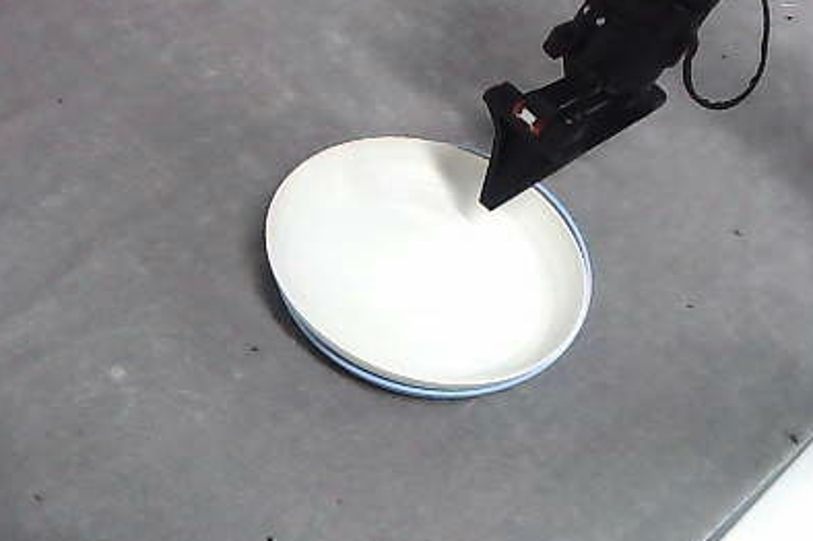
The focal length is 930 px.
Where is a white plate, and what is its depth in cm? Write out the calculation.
Location: (438, 292)
Edges: (278, 194), (569, 340)
Size in the image = √((569 − 278)² + (340 − 194)²) = 326 px
True size ≈ 20.2 cm
Distance from the camera = focal length × true size ÷ size in the image = 930 × 20.2 ÷ 326 = 57.6 cm
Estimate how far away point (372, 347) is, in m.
0.550
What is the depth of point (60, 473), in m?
0.502
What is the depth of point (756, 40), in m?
0.768
